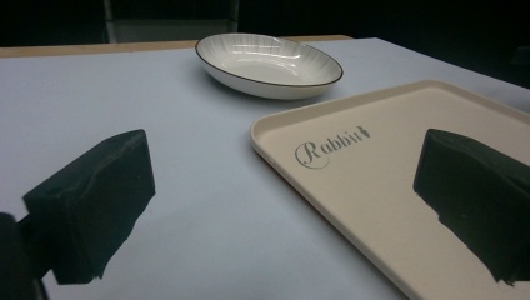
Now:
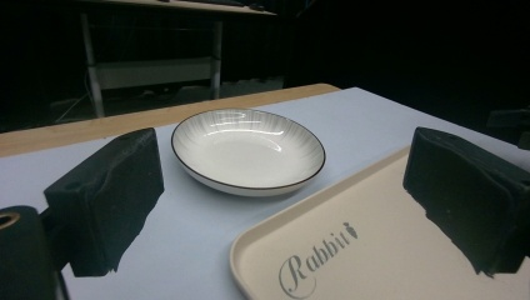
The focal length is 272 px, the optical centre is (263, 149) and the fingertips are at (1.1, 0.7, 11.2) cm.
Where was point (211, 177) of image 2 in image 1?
[233, 73]
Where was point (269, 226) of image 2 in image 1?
[287, 118]
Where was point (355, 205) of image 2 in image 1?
[370, 116]
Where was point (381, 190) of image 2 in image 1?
[396, 110]
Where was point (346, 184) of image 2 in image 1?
[362, 99]
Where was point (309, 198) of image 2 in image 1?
[326, 102]
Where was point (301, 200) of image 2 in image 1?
[319, 103]
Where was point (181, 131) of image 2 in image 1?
[204, 45]
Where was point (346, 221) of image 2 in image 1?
[360, 126]
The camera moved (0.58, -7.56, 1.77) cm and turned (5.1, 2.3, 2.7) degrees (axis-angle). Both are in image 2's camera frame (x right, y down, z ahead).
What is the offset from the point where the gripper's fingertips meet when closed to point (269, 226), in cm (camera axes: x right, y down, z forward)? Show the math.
Match in image 1: (287, 118)
Lens distortion: small
Corrected for the turn = (287, 118) rotated by (-5.1, -2.3, -2.7) degrees = (275, 142)
Parallax in y = 142 - 226 = -84 px
Pixels from centre = 142 - 149 = -7 px
Depth = (focal length × move down - pixels from centre × move ahead) / parallax = (272 × (-7.56) - (-7) × 1.77) / (-84) = (-2056.32 - (-12.39)) / (-84) = -2043.93 / (-84) = 24.3 cm
Right of the camera = (x - centre x) × depth / focal length = (269 - 263) × 24.3 / 272 = 0.5 cm
Down from the camera = (y - centre y) × depth / focal length = (226 - 149) × 24.3 / 272 = 6.9 cm
Offset = (right, down, depth) - fingertips = (0.5, 6.9, 24.3) - (1.1, 0.7, 11.2) = (-0.6, 6.2, 13.1) cm
Between the fingers? no
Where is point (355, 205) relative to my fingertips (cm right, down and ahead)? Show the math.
Match in image 1: (370, 116)
Lens distortion: small
Corrected for the turn = (370, 116) rotated by (-5.1, -2.3, -2.7) degrees = (356, 136)
Parallax in y = 136 - 205 = -69 px
Pixels from centre = 136 - 149 = -13 px
Depth = (focal length × move down - pixels from centre × move ahead) / parallax = (272 × (-7.56) - (-13) × 1.77) / (-69) = (-2056.32 - (-23.01)) / (-69) = -2033.31 / (-69) = 29.5 cm
Right of the camera = (x - centre x) × depth / focal length = (355 - 263) × 29.5 / 272 = 10.0 cm
Down from the camera = (y - centre y) × depth / focal length = (205 - 149) × 29.5 / 272 = 6.1 cm
Offset = (right, down, depth) - fingertips = (10.0, 6.1, 29.5) - (1.1, 0.7, 11.2) = (8.9, 5.4, 18.3) cm
Between the fingers? no
